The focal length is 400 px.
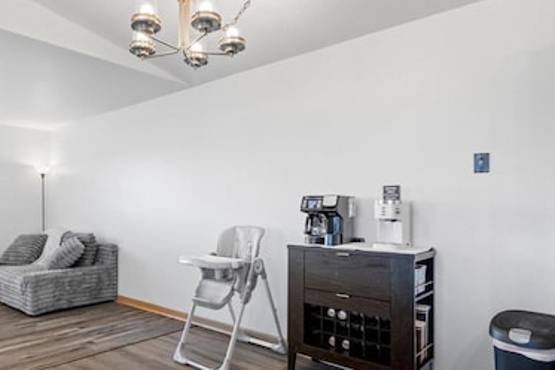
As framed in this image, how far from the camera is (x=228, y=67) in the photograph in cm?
383

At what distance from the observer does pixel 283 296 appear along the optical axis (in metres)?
3.52

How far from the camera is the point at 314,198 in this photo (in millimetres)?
3059

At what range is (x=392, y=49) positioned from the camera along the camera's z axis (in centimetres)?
315

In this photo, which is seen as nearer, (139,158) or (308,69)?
(308,69)

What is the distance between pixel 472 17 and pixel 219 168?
2.30 m

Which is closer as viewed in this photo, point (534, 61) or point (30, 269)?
point (534, 61)

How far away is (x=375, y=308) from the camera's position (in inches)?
101

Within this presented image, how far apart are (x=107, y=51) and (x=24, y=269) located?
2.98 m

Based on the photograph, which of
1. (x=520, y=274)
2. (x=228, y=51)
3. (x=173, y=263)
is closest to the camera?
(x=228, y=51)

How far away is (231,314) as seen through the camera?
3.69m

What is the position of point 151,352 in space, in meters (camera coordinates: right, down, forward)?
(-1.07, 1.42, 3.13)

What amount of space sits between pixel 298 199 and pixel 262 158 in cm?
54

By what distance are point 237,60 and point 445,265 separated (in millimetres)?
2361

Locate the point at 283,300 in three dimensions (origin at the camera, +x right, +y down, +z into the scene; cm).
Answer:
(3, 104, 352)

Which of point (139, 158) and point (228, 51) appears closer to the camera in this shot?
point (228, 51)

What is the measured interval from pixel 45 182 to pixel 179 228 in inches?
128

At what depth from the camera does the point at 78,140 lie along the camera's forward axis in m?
5.60

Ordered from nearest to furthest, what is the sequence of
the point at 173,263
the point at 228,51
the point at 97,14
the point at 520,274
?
the point at 228,51 → the point at 520,274 → the point at 97,14 → the point at 173,263

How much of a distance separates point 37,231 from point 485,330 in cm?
607

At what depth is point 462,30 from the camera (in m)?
2.89

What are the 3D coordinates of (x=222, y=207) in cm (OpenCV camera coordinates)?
(-57, 23, 395)

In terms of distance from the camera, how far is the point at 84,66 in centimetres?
351
